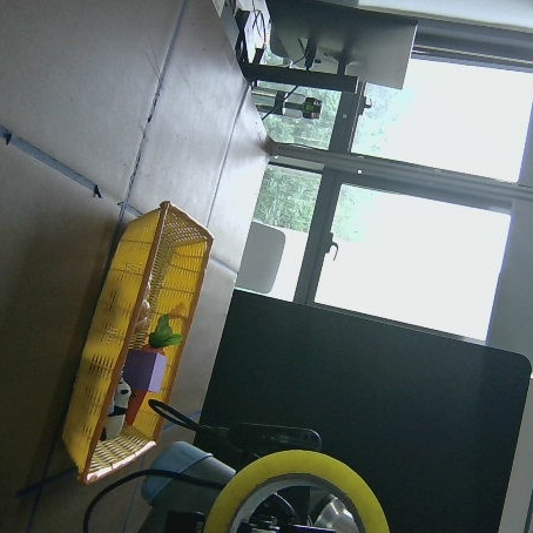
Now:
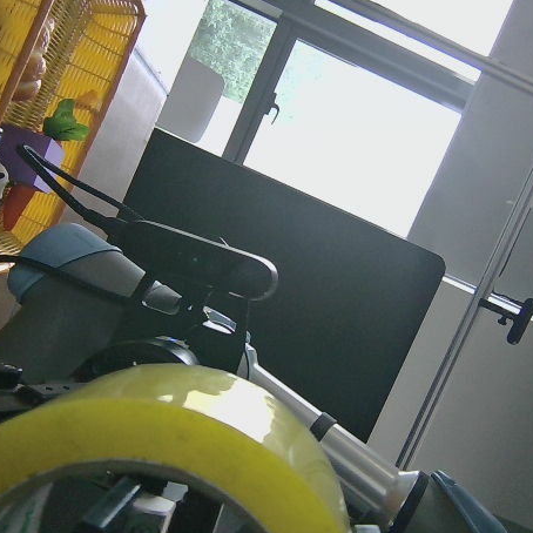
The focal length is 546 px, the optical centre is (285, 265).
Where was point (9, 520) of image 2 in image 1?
out of view
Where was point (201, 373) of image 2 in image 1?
out of view
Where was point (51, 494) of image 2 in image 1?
out of view
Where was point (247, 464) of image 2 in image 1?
out of view
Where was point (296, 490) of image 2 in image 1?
out of view
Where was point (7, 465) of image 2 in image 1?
out of view
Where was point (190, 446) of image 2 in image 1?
out of view
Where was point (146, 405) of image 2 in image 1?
out of view
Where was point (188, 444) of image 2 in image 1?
out of view
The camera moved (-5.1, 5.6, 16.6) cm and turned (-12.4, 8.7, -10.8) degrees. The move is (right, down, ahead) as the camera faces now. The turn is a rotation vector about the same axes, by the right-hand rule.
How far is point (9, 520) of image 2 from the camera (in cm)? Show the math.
Match in image 1: out of view, so can't triangulate
Depth ≈ 12.8 cm
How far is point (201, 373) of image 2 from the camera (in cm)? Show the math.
Match in image 1: out of view, so can't triangulate
Depth ≈ 14.3 cm
